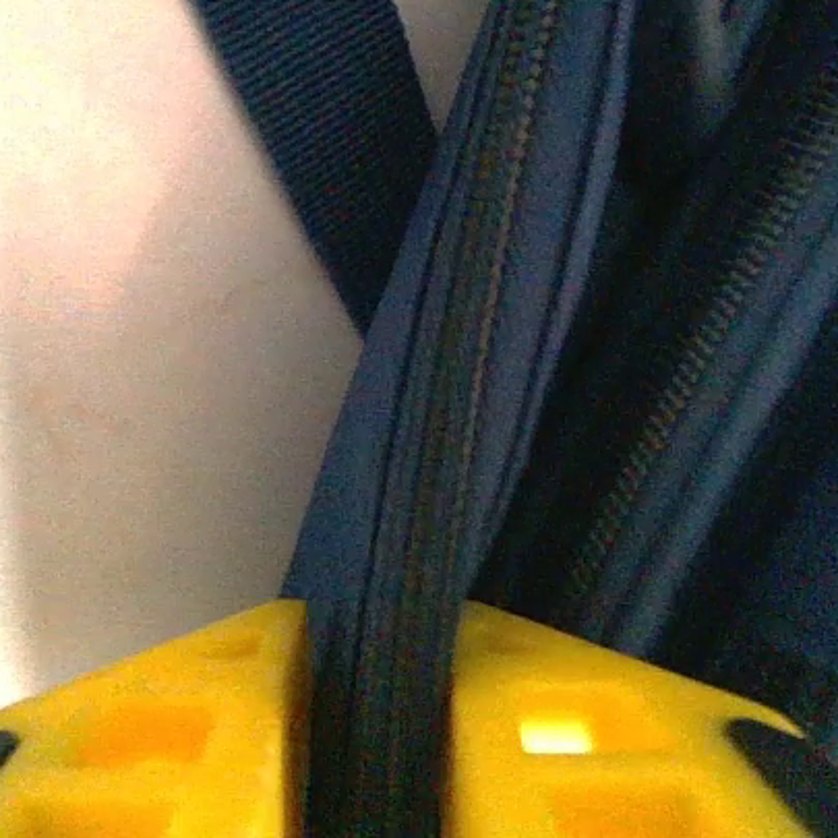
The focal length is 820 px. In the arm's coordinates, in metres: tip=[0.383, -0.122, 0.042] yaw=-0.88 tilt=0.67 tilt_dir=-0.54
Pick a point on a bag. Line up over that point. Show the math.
Bag: at (441, 443)
Going straight down, the gripper lands at: (271, 565)
Offset right in the image: about -0.004 m
Offset up in the image: about 0.030 m
Image right, in the arm's axes = (cos(yaw), sin(yaw)) = (cos(-0.88), sin(-0.88)) = (0.637, -0.771)
Image up, in the arm's axes = (-sin(yaw), cos(yaw)) = (0.771, 0.637)
Move = offset right * image right + offset up * image up = -0.004 * (0.637, -0.771) + 0.030 * (0.771, 0.637) = (0.021, 0.022) m
Goal = tip + move = (0.383, -0.122) + (0.021, 0.022) = (0.404, -0.100) m
Length of the move = sqrt(0.021^2 + 0.022^2) = 0.030 m
Lined up to begin with (within 0.02 m)? 0.030 >= 0.02, so no
